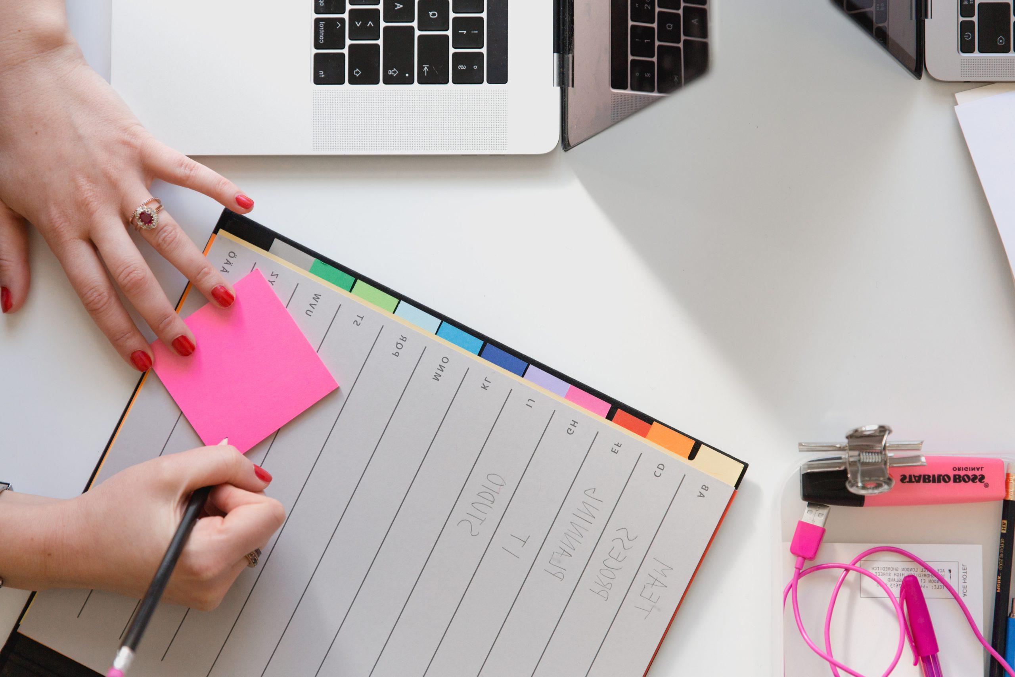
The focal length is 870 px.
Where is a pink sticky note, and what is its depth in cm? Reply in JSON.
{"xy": [243, 367], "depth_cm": 46.2}
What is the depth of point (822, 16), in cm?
47.6
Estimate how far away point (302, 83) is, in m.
0.462
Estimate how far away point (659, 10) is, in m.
0.428
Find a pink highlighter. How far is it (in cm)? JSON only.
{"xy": [914, 483], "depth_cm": 45.7}
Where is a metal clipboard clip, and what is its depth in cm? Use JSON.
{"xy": [865, 458], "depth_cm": 44.3}
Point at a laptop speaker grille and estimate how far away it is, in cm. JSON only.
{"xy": [410, 120], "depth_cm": 46.2}
